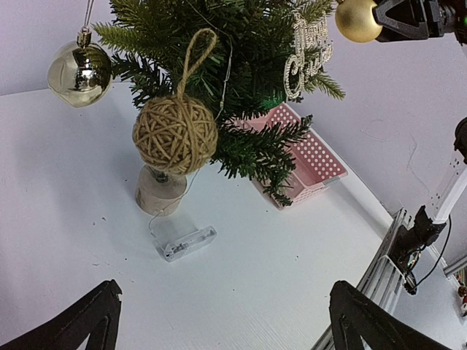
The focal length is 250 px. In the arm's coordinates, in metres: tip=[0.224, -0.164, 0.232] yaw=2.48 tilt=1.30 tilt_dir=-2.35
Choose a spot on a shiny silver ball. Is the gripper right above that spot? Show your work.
Shiny silver ball: at (80, 71)
Spot straight below the gripper: (148, 346)
Gap right in the picture ≈ -0.123 m
Gap up in the picture ≈ 0.131 m
Picture right, in the arm's axes = (cos(yaw), sin(yaw)) = (cos(2.48), sin(2.48)) = (-0.789, 0.614)
Picture up, in the arm's axes = (-sin(yaw), cos(yaw)) = (-0.614, -0.789)
Move = gap right × picture right + gap up × picture up = -0.123 × (-0.789, 0.614) + 0.131 × (-0.614, -0.789) = (0.017, -0.179) m
Target = tip + move = (0.224, -0.164) + (0.017, -0.179) = (0.241, -0.343) m
Distance to move = √(0.017² + (-0.179)²) = 0.180 m
Lined up (within 0.02 m)? 0.180 ≥ 0.02, so no
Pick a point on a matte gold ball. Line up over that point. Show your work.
Matte gold ball: at (355, 22)
Spot straight below the gripper: (148, 346)
Gap right in the picture ≈ 0.094 m
Gap up in the picture ≈ 0.229 m
Picture right, in the arm's axes = (cos(yaw), sin(yaw)) = (cos(2.48), sin(2.48)) = (-0.789, 0.614)
Picture up, in the arm's axes = (-sin(yaw), cos(yaw)) = (-0.614, -0.789)
Move = gap right × picture right + gap up × picture up = 0.094 × (-0.789, 0.614) + 0.229 × (-0.614, -0.789) = (-0.215, -0.123) m
Target = tip + move = (0.224, -0.164) + (-0.215, -0.123) = (0.009, -0.287) m
Distance to move = √((-0.215)² + (-0.123)²) = 0.248 m
Lined up already (within 0.02 m)? 0.248 ≥ 0.02, so no
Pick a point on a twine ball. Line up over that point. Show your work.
Twine ball: at (174, 130)
Spot straight below the gripper: (148, 346)
Gap right in the picture ≈ -0.038 m, after correcting for the viewing angle (in raw pixels, the point is right of the landing spot)
Gap up in the picture ≈ 0.085 m
Picture right, in the arm's axes = (cos(yaw), sin(yaw)) = (cos(2.48), sin(2.48)) = (-0.789, 0.614)
Picture up, in the arm's axes = (-sin(yaw), cos(yaw)) = (-0.614, -0.789)
Move = gap right × picture right + gap up × picture up = -0.038 × (-0.789, 0.614) + 0.085 × (-0.614, -0.789) = (-0.022, -0.090) m
Target = tip + move = (0.224, -0.164) + (-0.022, -0.090) = (0.202, -0.254) m
Distance to move = √((-0.022)² + (-0.090)²) = 0.093 m
Lined up already (within 0.02 m)? 0.093 ≥ 0.02, so no
